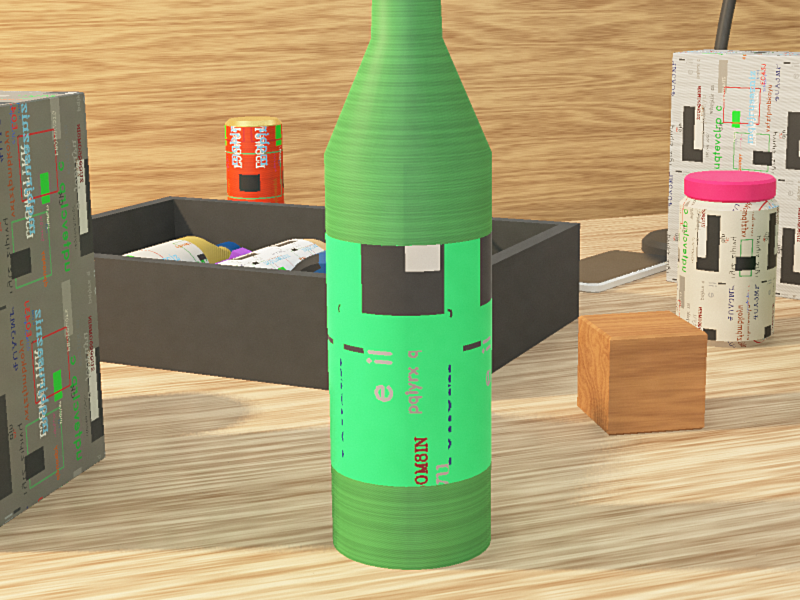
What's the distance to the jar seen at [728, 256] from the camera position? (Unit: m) 1.035
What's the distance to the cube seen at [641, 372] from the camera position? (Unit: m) 0.852
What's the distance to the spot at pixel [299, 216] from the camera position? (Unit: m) 1.228
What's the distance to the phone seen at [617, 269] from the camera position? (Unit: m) 1.293
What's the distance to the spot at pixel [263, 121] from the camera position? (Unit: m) 1.347
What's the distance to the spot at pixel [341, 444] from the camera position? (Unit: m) 0.674
